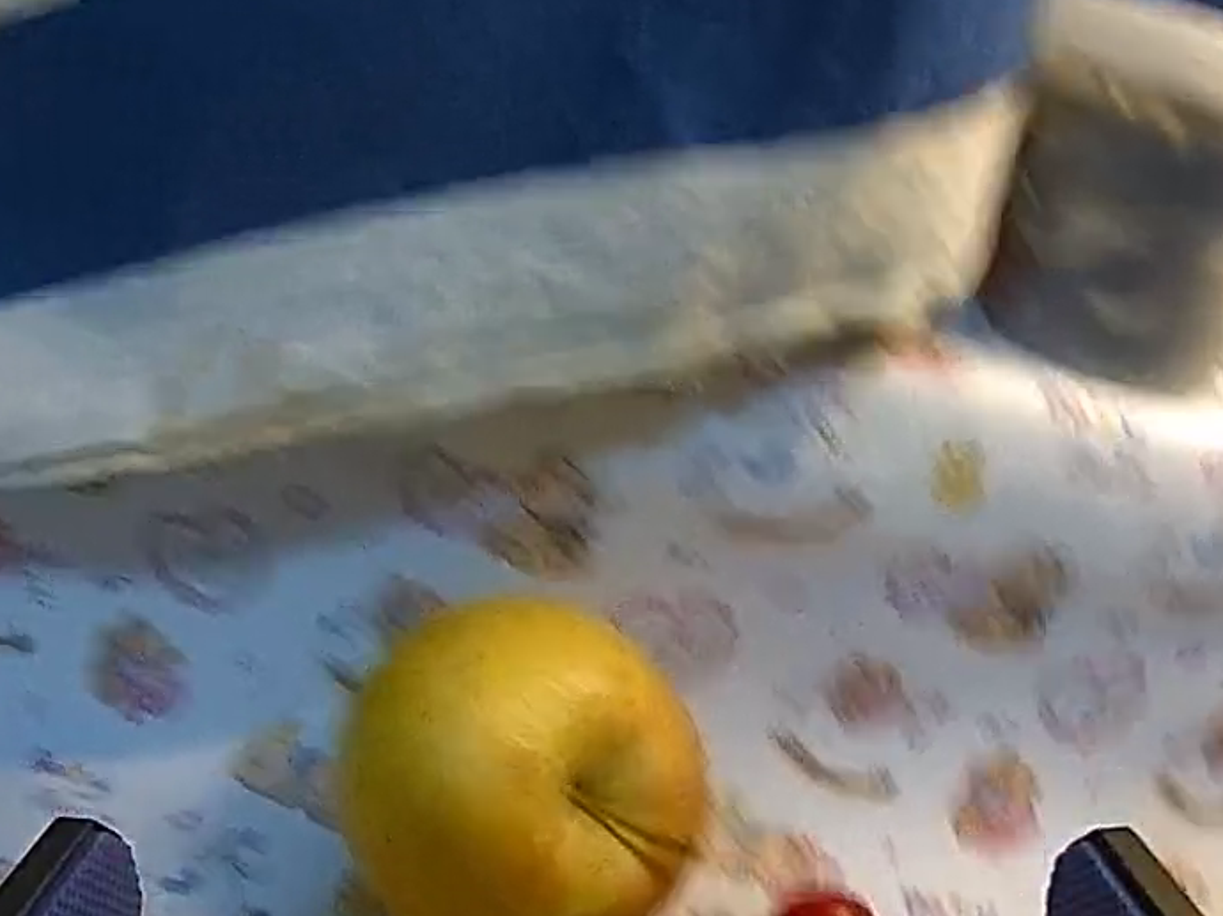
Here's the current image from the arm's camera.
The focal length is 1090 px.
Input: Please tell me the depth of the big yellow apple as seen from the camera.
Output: 0.229m
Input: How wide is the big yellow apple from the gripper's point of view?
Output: 0.084m
